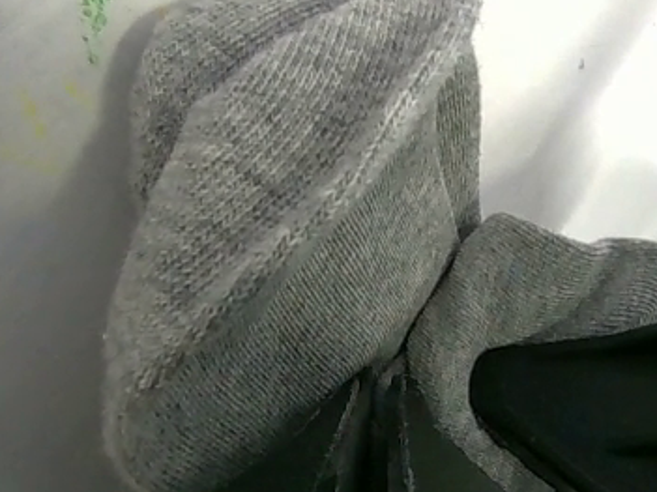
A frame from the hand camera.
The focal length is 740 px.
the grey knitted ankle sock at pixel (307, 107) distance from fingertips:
6.7 cm
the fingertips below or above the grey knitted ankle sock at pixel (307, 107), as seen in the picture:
below
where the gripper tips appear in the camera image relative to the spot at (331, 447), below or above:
above
